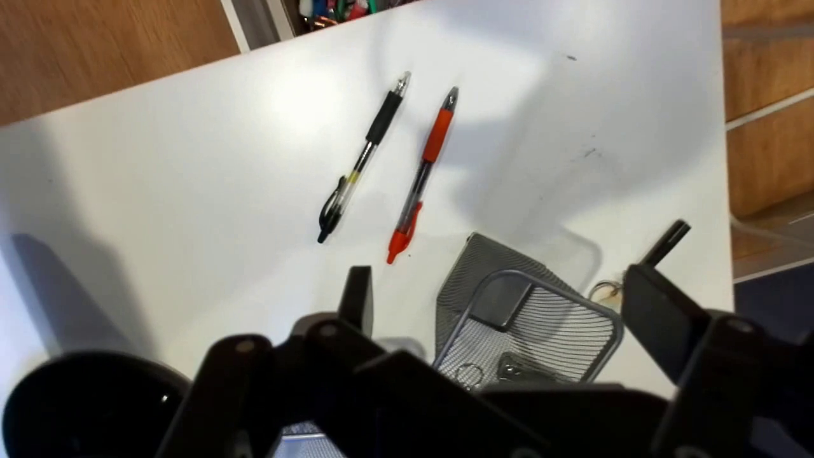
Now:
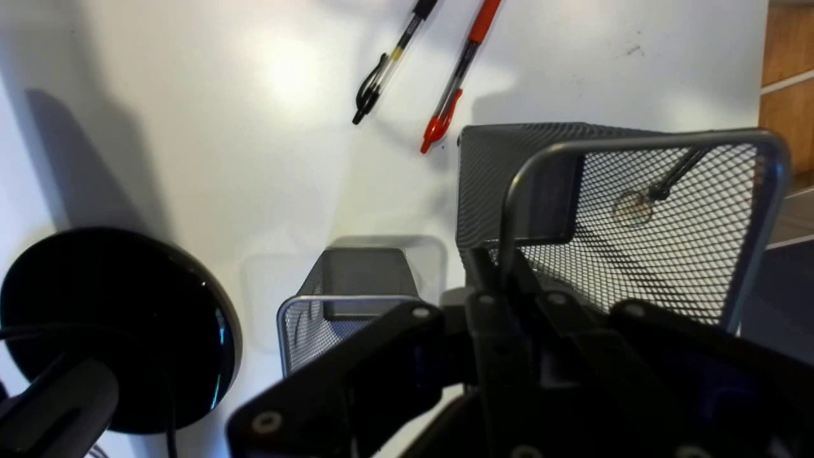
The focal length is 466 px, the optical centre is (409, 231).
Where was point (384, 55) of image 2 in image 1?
[342, 178]
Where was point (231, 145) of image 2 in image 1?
[205, 270]
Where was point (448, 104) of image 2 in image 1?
[409, 217]
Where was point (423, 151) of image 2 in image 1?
[390, 262]
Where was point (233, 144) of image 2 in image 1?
[207, 269]
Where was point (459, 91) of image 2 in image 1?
[419, 205]
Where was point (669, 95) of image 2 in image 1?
[632, 191]
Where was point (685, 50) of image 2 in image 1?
[644, 148]
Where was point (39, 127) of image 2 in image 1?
[26, 267]
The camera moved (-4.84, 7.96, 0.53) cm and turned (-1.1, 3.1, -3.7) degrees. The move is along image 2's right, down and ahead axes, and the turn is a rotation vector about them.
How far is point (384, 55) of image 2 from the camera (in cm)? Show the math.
In image 1: (342, 178)
Lens distortion: small
Without the rotation = (342, 178) rotated by (1.1, -3.1, 3.7) degrees = (320, 163)
Shift in y = 163 - 55 = 108 px
Pixels from centre = 163 - 231 = -68 px
Depth = (focal length * move down - pixels from centre * move ahead) / shift = (466 * 7.96 - (-68) * 0.53) / 108 = (3709.36 - (-36.04)) / 108 = 3745.4 / 108 = 34.7 cm
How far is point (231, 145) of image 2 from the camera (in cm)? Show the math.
In image 1: (205, 270)
Lens distortion: small
Without the rotation = (205, 270) rotated by (1.1, -3.1, 3.7) degrees = (173, 248)
Shift in y = 248 - 145 = 103 px
Pixels from centre = 248 - 231 = 17 px
Depth = (focal length * move down - pixels from centre * move ahead) / shift = (466 * 7.96 - 17 * 0.53) / 103 = (3709.36 - 9.01) / 103 = 3700.35 / 103 = 35.9 cm
